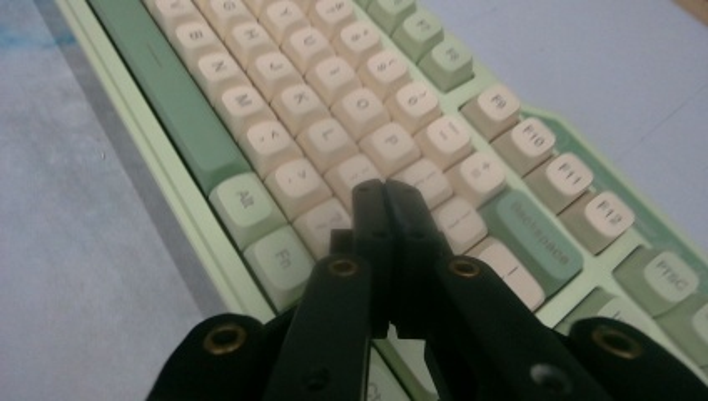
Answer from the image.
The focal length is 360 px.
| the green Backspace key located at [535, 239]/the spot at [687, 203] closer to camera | the green Backspace key located at [535, 239] |
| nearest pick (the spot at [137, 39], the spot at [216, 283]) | the spot at [216, 283] |
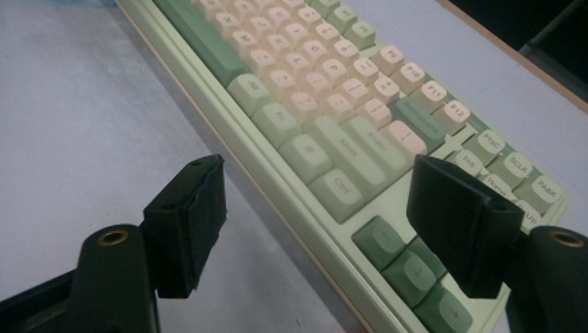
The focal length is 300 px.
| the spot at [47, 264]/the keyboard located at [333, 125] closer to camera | the spot at [47, 264] |
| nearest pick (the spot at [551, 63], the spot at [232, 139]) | the spot at [232, 139] |
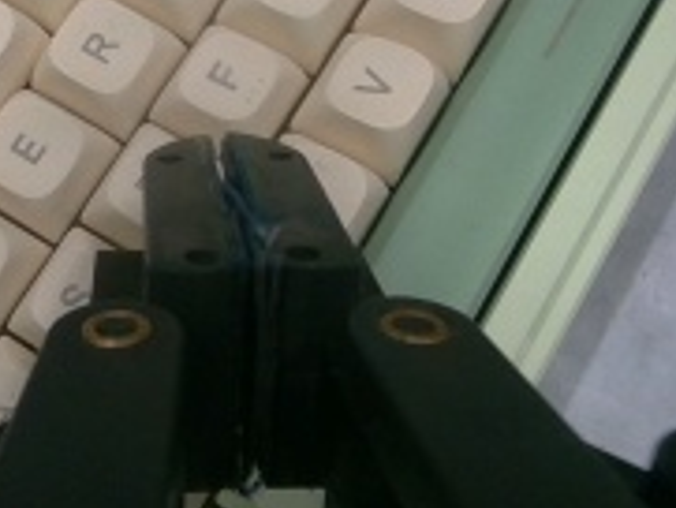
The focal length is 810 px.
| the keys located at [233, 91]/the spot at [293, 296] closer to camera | the spot at [293, 296] |
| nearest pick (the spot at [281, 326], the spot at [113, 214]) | the spot at [281, 326] |
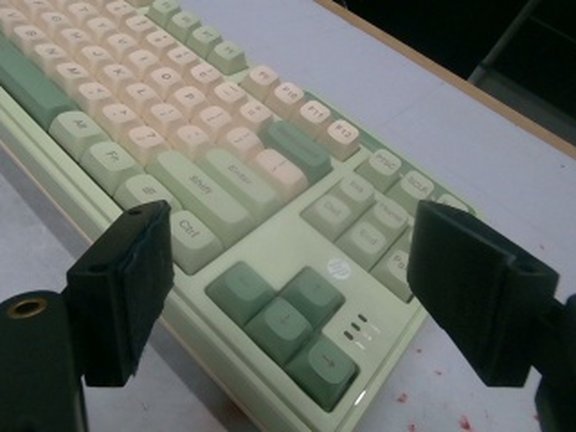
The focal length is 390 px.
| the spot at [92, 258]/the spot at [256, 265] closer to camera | the spot at [92, 258] |
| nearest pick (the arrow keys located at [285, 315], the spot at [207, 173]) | the arrow keys located at [285, 315] |
